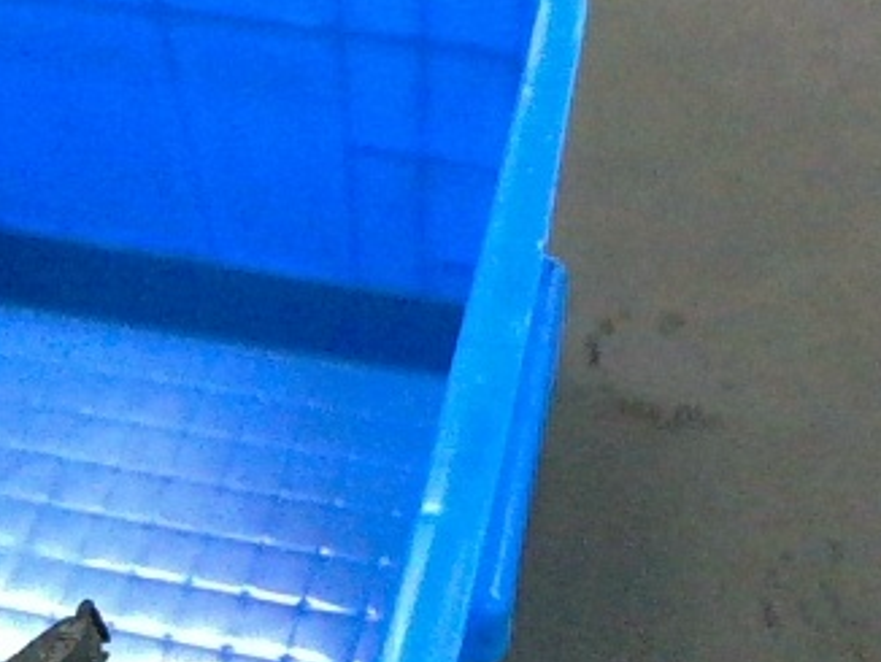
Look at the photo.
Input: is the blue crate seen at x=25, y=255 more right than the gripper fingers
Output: No
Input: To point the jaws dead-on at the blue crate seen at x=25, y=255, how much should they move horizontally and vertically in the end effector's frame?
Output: Left: 7.6in / down: 4.4in
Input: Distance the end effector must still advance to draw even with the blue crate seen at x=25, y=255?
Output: 14.5in
